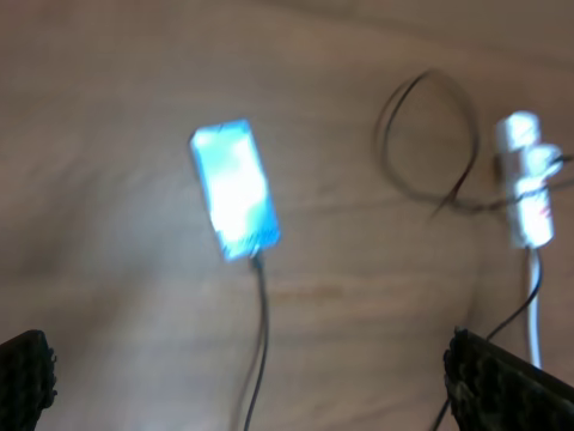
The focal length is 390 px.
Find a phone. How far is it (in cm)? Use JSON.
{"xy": [233, 180], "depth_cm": 47.8}
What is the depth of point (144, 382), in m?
0.437
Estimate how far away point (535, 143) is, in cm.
65.0
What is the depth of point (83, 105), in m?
0.444
